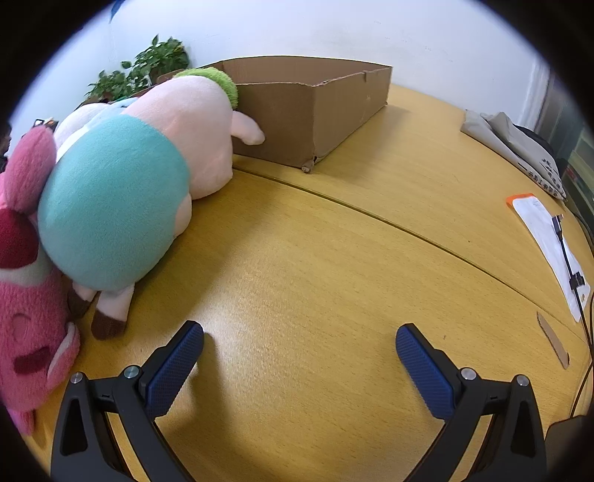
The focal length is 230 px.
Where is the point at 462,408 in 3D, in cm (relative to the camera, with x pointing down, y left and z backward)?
(4.7, -5.1, -4.5)

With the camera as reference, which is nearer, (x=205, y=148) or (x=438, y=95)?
(x=205, y=148)

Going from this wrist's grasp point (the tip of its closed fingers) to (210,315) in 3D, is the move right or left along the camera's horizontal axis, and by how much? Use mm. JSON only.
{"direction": "left", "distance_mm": 50}

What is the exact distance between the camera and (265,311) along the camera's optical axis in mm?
120

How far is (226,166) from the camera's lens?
156 millimetres

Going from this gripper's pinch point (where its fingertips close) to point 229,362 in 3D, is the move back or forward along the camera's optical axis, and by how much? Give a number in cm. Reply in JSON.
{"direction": "back", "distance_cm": 2.6}

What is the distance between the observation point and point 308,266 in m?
0.137

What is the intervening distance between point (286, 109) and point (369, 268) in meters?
0.135

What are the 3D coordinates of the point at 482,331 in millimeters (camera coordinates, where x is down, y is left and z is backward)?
(49, -119, -105)

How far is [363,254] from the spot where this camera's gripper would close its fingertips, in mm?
56

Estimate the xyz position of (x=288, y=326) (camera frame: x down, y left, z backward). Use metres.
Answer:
(0.036, 0.005, -0.115)

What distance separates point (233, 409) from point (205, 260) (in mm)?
93

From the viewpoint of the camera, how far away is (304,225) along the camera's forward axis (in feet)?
0.515

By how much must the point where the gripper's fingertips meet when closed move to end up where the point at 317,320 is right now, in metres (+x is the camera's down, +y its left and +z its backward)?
(-0.003, -0.009, 0.012)

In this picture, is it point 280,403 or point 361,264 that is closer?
point 280,403

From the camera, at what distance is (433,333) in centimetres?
10.9

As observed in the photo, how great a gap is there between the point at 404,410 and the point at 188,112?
0.203m

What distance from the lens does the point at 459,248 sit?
14.4 cm

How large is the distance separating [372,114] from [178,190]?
32.3 cm

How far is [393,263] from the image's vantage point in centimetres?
13.8

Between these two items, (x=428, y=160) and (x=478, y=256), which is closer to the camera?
(x=478, y=256)

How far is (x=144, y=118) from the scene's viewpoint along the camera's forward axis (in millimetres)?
88

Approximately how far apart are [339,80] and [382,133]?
0.131 meters

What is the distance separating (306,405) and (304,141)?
0.604ft

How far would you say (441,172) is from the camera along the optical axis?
0.684ft

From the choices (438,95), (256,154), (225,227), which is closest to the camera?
(225,227)

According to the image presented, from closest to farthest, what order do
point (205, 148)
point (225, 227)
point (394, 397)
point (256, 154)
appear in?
point (394, 397)
point (205, 148)
point (225, 227)
point (256, 154)
